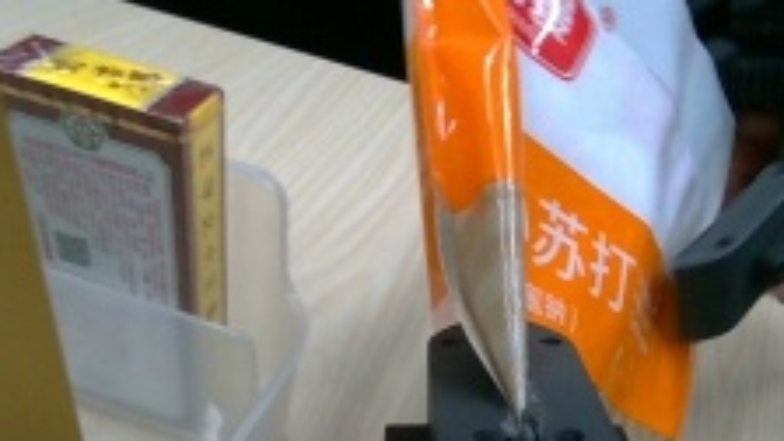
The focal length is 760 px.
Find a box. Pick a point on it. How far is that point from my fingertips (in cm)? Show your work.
Where the fingertips would meet: at (492, 386), depth: about 11.4 cm
Box: at (113, 120), depth: about 20.0 cm
Ahead = object depth - fingertip depth = 20.0 - 11.4 = 8.6 cm
Right of the fingertips: about -9.2 cm
Down from the fingertips: about -6.4 cm
Total distance = sqrt(ahead^2 + right^2 + down^2) = sqrt(8.6^2 + (-9.2)^2 + (-6.4)^2) = 14.1 cm
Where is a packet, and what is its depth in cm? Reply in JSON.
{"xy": [593, 117], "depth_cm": 14.5}
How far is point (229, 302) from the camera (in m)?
0.26
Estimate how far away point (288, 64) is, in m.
0.51
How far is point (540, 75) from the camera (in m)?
0.13
